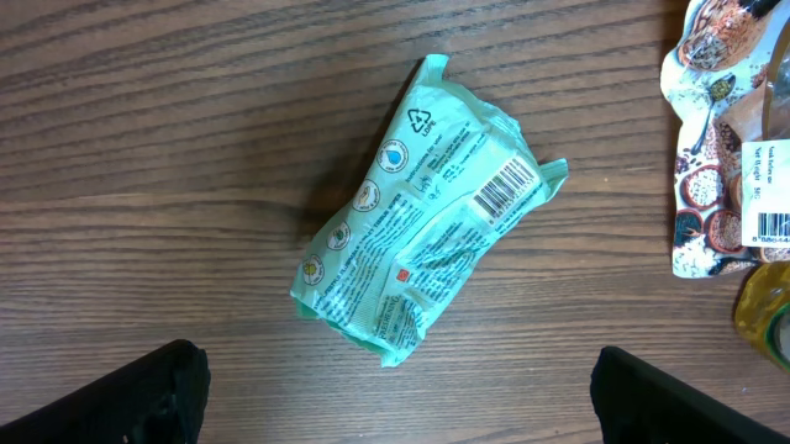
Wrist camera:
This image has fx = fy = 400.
Find: distance between gripper tips and the teal packet near (x=457, y=180). I need it in centimeters.
Answer: 8.8 cm
